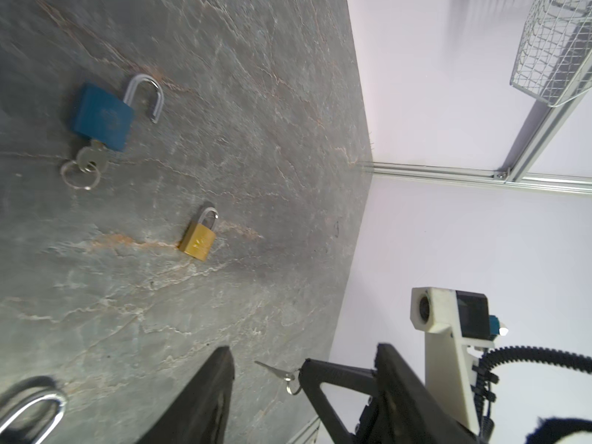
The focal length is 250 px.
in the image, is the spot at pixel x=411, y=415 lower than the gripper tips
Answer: yes
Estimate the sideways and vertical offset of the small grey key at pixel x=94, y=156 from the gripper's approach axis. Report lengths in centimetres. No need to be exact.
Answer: left 11 centimetres, then up 5 centimetres
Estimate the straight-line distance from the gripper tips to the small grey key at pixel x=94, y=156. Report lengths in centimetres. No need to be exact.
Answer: 15 centimetres
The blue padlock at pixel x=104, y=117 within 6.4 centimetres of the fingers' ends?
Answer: no
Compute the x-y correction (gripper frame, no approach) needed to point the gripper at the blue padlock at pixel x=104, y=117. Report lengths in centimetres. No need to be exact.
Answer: left 10 centimetres, then up 7 centimetres
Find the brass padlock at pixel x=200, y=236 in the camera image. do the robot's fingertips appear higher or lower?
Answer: lower
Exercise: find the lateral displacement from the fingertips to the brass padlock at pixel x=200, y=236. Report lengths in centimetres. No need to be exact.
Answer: left 8 centimetres
